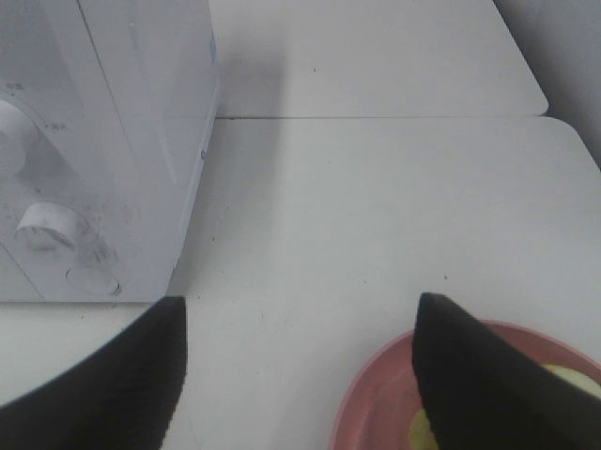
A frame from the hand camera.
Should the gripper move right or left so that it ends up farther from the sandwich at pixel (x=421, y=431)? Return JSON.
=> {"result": "left"}
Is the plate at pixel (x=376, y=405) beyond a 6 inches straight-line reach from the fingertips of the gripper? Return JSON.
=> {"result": true}
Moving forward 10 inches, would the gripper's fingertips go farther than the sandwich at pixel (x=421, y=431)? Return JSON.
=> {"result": true}
